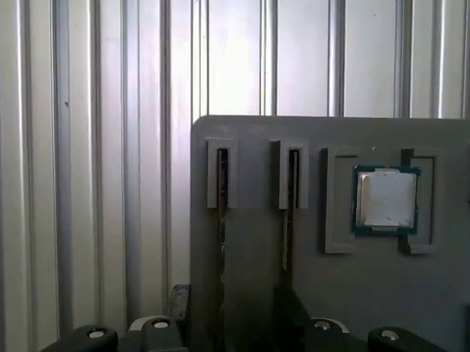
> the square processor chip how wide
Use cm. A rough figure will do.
3 centimeters
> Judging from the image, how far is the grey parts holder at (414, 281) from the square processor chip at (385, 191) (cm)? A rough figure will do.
6 centimeters
